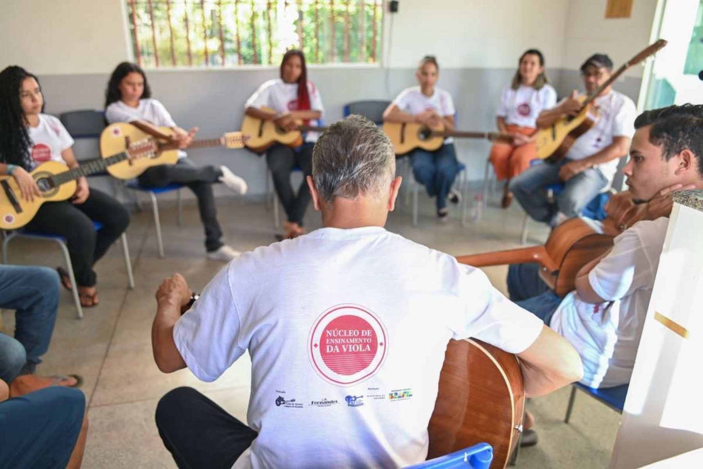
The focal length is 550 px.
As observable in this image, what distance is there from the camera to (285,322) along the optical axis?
944 millimetres

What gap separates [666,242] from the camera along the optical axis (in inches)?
43.2

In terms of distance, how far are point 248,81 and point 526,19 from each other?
7.95ft

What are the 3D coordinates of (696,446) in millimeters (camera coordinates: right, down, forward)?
(688, 424, 1105)

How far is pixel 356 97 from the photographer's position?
4.59m

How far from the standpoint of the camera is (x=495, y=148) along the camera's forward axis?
4176 millimetres

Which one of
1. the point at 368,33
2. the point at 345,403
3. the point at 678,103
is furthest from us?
the point at 368,33

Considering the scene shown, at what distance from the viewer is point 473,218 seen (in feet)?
14.0

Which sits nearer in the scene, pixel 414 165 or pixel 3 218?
pixel 3 218

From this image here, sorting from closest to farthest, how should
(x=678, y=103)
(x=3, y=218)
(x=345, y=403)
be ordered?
(x=345, y=403) < (x=3, y=218) < (x=678, y=103)

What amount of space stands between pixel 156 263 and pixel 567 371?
288 centimetres

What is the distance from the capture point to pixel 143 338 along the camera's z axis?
8.58 feet

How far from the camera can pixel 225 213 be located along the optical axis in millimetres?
4426

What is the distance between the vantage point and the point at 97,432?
6.52 ft

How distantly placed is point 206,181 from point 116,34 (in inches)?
56.9

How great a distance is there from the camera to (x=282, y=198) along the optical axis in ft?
12.8

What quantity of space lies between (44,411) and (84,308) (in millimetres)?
1731

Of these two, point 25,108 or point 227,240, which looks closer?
point 25,108

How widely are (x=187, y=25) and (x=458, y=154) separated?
2.48 meters

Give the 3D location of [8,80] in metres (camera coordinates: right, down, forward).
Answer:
(-1.64, -0.73, 2.64)

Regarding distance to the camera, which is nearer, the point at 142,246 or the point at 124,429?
the point at 124,429

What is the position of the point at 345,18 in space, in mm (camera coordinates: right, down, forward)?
(-52, -1748, 4480)

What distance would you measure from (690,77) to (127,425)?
3.69 m
